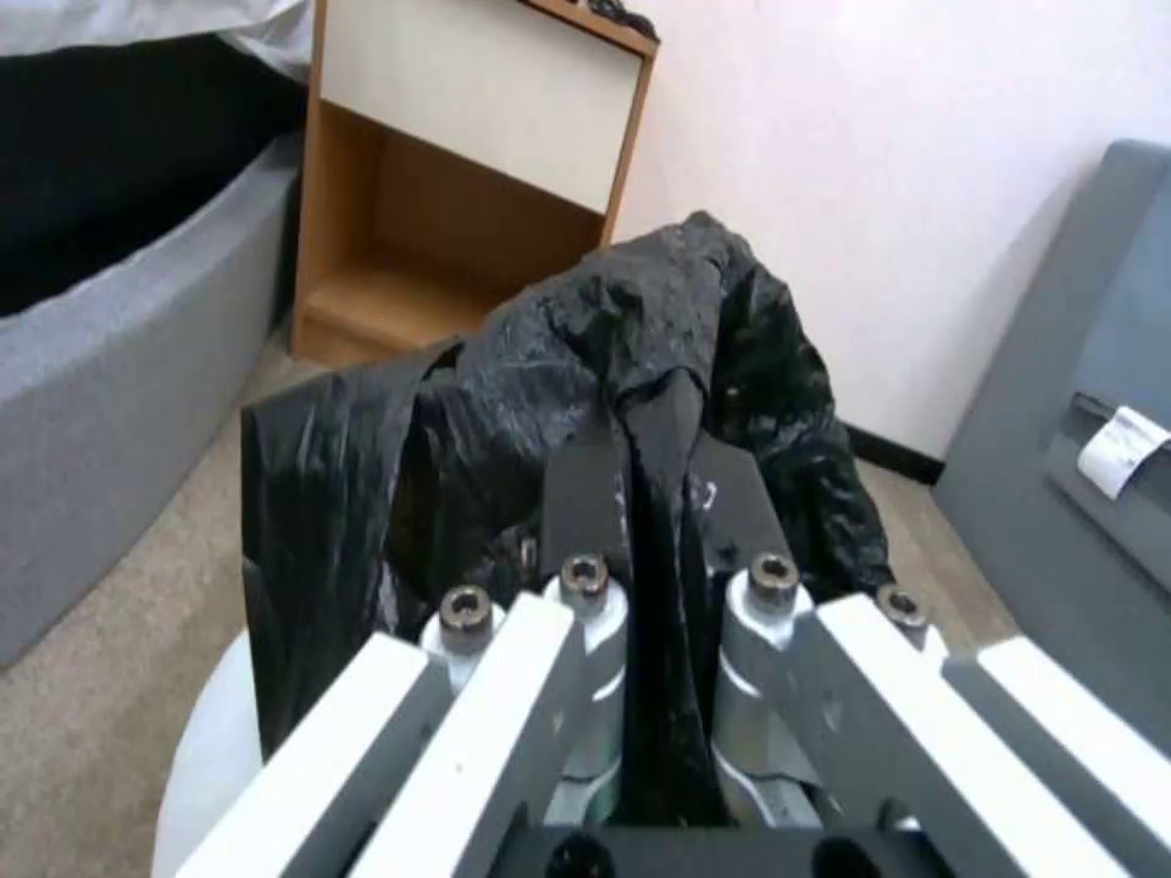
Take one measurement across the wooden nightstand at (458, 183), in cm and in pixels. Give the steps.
Real size ≈ 40.9 cm
Edges: (303, 173), (621, 194)
Size in pixels = √((621 - 303)² + (194 - 173)²) = 319 px
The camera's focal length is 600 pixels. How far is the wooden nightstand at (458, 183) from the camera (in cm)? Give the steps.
Depth = focal length × real size / size in pixels = 600 × 40.9 / 319 = 76.9 cm
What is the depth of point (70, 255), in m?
0.469
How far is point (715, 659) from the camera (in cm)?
9.4
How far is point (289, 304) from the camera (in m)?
0.889
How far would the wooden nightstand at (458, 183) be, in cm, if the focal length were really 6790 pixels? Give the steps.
Depth = focal length × real size / size in pixels = 6790 × 40.9 / 319 = 870.6 cm
